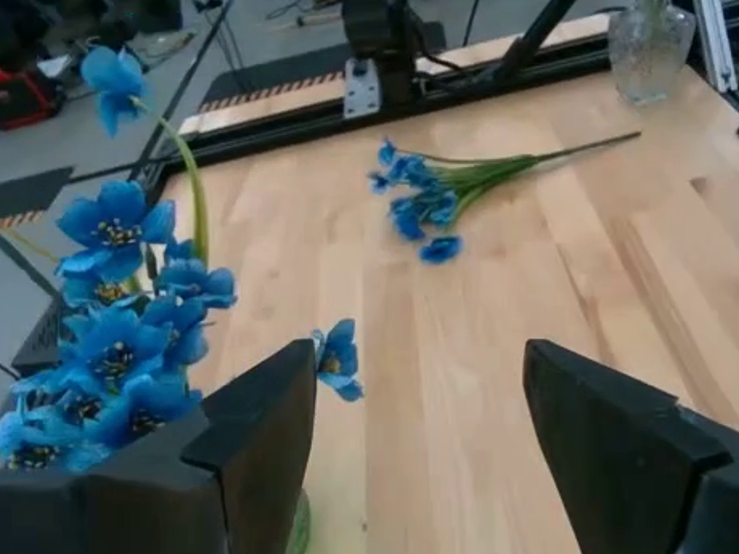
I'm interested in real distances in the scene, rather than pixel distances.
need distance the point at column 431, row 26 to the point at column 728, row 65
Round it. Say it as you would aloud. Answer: two hundred seventy centimetres
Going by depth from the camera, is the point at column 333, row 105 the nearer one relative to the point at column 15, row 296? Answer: yes
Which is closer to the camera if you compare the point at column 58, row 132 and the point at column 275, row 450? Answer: the point at column 275, row 450
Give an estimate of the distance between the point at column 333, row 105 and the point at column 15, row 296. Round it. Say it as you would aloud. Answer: two hundred twenty centimetres
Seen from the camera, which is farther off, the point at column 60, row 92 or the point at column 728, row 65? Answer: the point at column 60, row 92
